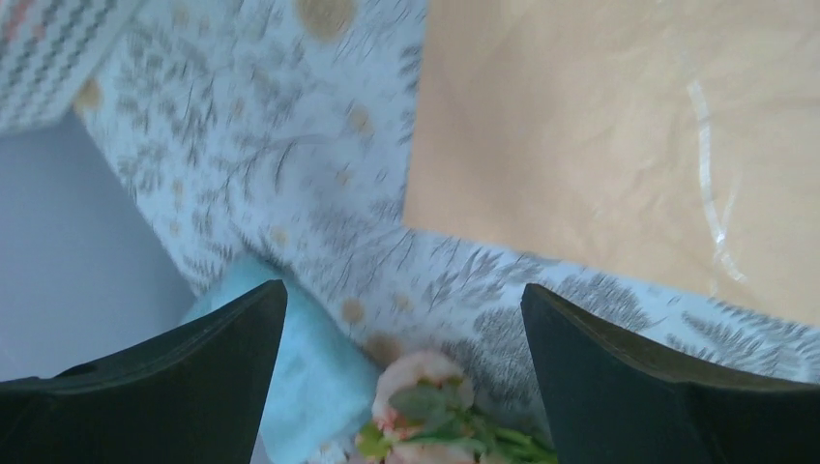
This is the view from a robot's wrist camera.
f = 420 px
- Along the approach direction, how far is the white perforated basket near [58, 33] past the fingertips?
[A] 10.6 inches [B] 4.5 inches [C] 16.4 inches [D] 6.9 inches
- [D] 6.9 inches
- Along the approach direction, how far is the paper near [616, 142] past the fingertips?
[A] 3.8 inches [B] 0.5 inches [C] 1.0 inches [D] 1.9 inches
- [A] 3.8 inches
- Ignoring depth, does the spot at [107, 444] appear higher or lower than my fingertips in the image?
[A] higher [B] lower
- [B] lower
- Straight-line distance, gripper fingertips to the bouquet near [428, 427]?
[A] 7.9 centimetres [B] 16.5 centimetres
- [B] 16.5 centimetres
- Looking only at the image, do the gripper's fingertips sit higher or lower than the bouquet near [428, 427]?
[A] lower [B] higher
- [B] higher
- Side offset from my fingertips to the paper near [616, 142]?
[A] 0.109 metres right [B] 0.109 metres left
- [A] 0.109 metres right
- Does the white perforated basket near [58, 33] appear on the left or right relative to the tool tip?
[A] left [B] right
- [A] left
